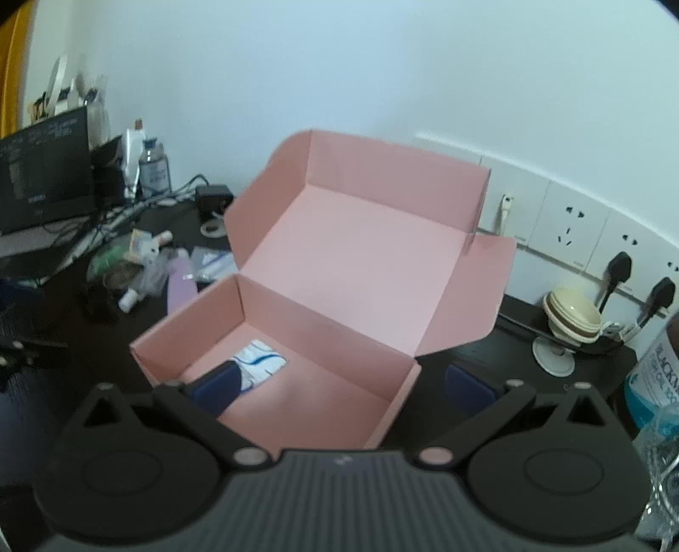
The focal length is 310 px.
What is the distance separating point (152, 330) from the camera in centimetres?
20.2

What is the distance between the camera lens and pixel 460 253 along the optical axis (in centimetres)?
23.1

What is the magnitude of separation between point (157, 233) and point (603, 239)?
24.16 inches

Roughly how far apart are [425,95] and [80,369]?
47.7 cm

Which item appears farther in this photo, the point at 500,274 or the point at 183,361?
the point at 183,361

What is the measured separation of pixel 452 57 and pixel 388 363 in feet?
1.093

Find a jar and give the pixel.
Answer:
(656, 382)

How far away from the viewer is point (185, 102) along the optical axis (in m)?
0.492

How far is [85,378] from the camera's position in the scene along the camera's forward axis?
0.713 ft

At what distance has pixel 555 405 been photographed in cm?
7.1

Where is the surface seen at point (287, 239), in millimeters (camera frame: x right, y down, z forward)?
(-47, -44, 269)

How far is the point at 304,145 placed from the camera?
0.892 ft

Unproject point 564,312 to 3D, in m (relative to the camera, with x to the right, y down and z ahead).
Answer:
(0.250, 0.025, 0.287)

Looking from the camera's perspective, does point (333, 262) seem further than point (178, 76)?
No

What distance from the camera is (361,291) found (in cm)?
23.4

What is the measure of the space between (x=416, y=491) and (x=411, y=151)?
24.1 centimetres

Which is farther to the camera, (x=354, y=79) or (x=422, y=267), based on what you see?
(x=354, y=79)

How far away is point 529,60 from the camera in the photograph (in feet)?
0.743
